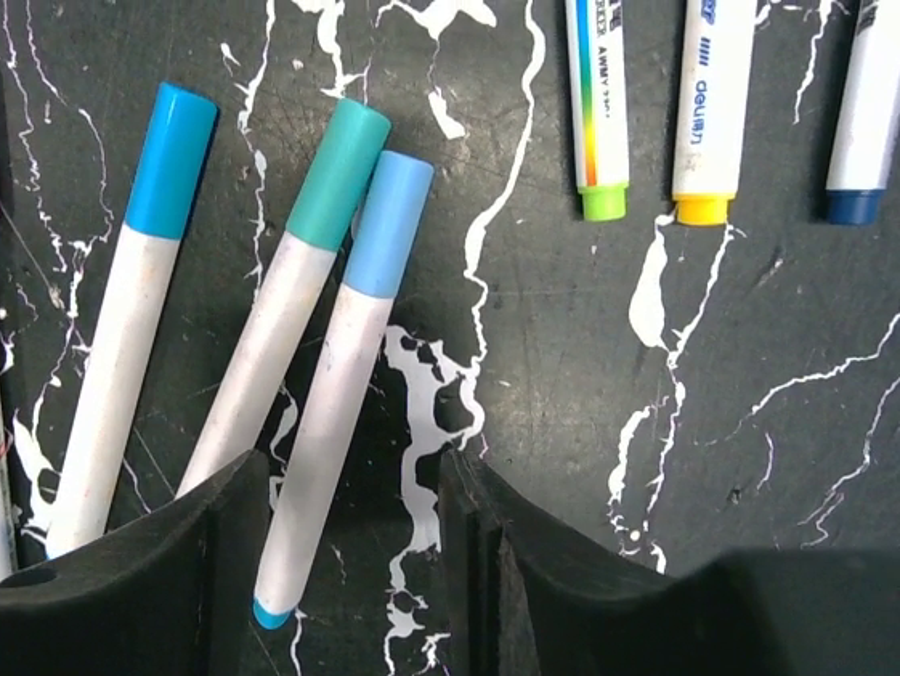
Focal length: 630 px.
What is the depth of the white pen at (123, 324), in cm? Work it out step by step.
Real size ≈ 1.3 cm
Edge pixels: (98, 317), (155, 333)
Size in pixels = √((155 − 98)² + (333 − 317)²) = 59 px
Distance = focal length × real size / size in pixels = 630 × 1.3 / 59 = 13.9 cm
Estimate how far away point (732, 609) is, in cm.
3.6
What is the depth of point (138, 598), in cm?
6.6
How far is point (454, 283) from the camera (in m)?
0.149
